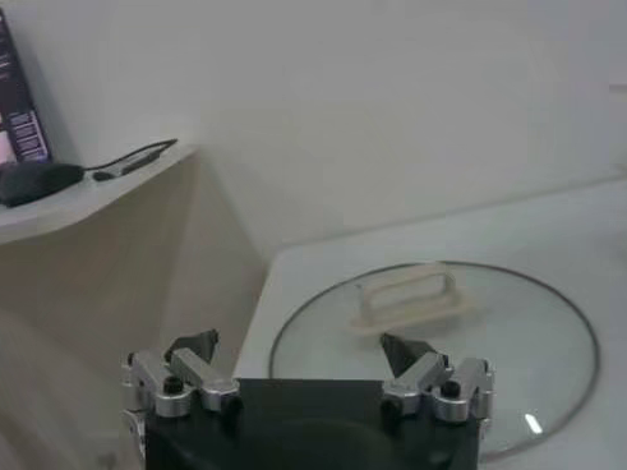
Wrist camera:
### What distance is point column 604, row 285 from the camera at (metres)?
Approximately 0.409 metres

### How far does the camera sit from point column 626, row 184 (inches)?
Approximately 23.2 inches

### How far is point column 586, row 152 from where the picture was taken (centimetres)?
Approximately 61.4 centimetres

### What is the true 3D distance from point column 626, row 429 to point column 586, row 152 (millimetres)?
Approximately 455 millimetres

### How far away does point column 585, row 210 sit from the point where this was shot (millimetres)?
Approximately 557 millimetres

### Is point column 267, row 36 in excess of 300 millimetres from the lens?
Yes

